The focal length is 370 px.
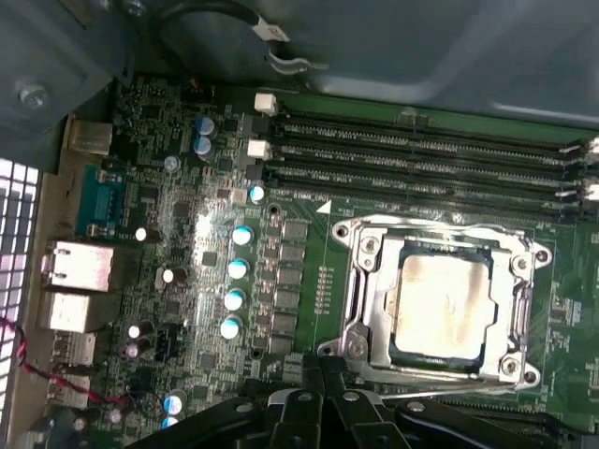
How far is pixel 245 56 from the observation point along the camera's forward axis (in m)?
0.15

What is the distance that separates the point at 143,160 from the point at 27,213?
0.184ft

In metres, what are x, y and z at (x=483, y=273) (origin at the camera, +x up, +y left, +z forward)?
(-0.020, -0.084, 0.166)

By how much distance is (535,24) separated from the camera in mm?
113

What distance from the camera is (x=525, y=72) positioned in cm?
14.0

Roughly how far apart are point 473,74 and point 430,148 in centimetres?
3.7

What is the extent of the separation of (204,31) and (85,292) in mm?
110

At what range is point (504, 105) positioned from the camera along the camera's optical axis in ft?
0.55

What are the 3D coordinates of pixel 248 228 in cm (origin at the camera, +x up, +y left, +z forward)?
(0.1, 2.3, 17.2)

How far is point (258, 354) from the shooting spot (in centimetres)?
17.2

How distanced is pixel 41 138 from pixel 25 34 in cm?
5.1

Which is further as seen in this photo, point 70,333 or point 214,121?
point 214,121

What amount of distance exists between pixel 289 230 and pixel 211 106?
7.1cm

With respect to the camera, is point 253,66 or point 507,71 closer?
point 507,71

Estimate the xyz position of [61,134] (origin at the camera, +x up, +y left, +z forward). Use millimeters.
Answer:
(38, 93, 144)

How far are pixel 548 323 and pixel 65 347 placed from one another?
218 millimetres

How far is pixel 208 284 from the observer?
173 millimetres

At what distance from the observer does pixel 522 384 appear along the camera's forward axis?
0.559 ft

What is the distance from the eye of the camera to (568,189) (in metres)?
0.17

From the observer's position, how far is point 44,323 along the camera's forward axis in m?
0.14
